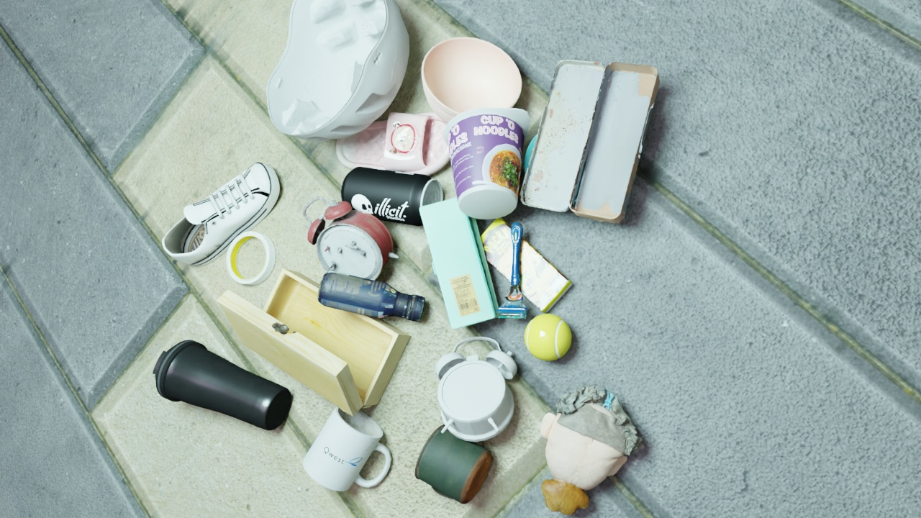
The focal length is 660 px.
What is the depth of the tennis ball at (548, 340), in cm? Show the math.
Edge pixels: (524, 337), (572, 337)
Physical size parallel to the image plane ≈ 6.7 cm
Size in pixels = 572 - 524 = 48 px
Depth = focal length × physical size / size in pixels = 660 × 6.7 / 48 = 92.1 cm
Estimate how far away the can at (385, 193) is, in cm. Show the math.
Edge pixels: (342, 185), (443, 199)
Physical size parallel to the image plane ≈ 16.1 cm
Size in pixels = √((443 - 342)² + (199 - 185)²) = 102 px
Depth = focal length × physical size / size in pixels = 660 × 16.1 / 102 = 104.2 cm
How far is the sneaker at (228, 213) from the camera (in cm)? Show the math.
Edge pixels: (169, 256), (275, 170)
Physical size parallel to the image plane ≈ 23.8 cm
Size in pixels = √((275 - 169)² + (256 - 170)²) = 136 px
Depth = focal length × physical size / size in pixels = 660 × 23.8 / 136 = 115.5 cm
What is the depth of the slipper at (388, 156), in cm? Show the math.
Edge pixels: (335, 142), (448, 145)
Physical size parallel to the image plane ≈ 18.1 cm
Size in pixels = √((448 - 335)² + (145 - 142)²) = 113 px
Depth = focal length × physical size / size in pixels = 660 × 18.1 / 113 = 105.7 cm
